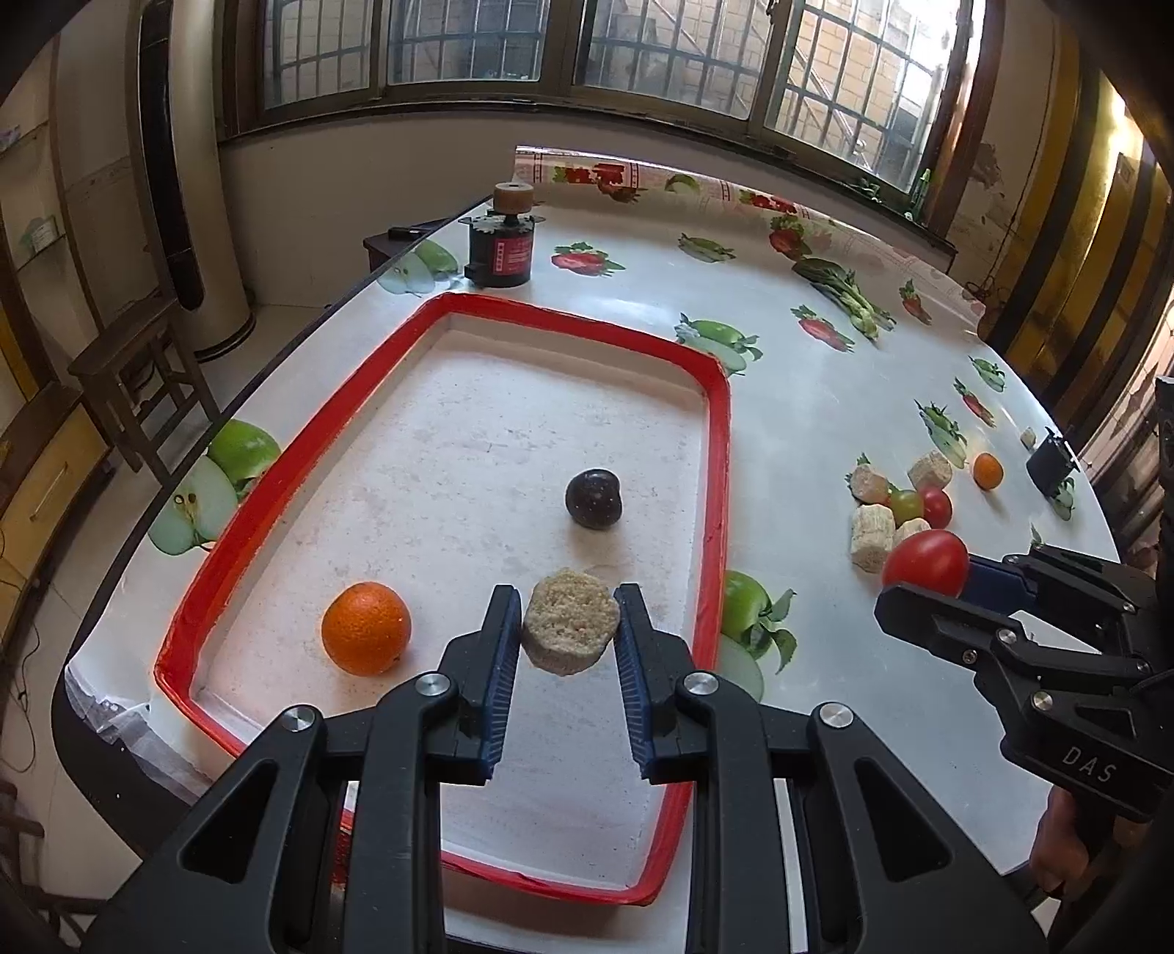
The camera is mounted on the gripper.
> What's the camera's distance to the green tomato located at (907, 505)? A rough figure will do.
24 cm
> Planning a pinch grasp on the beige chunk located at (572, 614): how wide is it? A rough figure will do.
2 cm
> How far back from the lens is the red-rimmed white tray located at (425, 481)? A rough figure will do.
22 cm
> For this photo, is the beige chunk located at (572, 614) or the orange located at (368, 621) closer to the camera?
the beige chunk
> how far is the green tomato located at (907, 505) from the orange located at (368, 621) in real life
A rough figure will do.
31 cm
